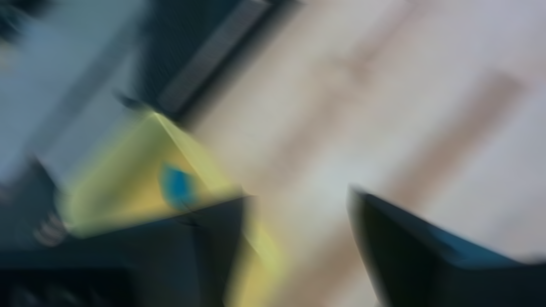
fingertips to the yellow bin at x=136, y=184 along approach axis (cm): 18.0
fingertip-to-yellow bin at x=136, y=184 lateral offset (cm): left: 16.6
